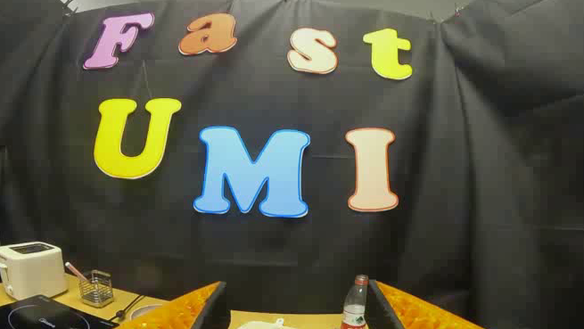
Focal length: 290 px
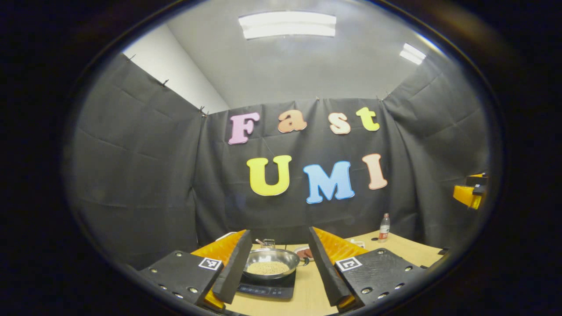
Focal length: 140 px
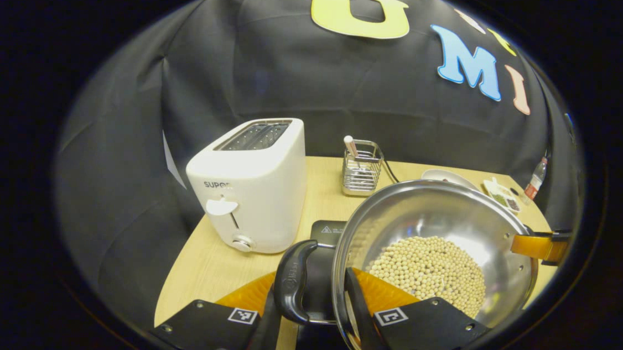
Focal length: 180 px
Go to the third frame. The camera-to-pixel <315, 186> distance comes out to 43 centimetres.
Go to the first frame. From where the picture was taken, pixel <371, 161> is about 92 centimetres away.
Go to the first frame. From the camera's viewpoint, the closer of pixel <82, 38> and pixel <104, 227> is pixel <104, 227>.
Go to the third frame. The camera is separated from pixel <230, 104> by 47 centimetres.
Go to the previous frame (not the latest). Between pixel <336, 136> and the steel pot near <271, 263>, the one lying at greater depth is pixel <336, 136>.
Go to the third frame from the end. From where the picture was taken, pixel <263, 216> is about 87 centimetres away.
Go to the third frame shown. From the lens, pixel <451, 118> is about 44 centimetres away.
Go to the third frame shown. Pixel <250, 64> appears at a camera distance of 40 centimetres.
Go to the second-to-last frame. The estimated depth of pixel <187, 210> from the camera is 87 centimetres.
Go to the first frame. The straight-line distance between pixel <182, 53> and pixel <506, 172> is 124 centimetres.
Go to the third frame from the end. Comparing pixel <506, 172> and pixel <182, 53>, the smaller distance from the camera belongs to pixel <506, 172>.
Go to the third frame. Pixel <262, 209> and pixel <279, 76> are 43 centimetres apart.
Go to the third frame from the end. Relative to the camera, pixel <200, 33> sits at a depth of 104 centimetres.
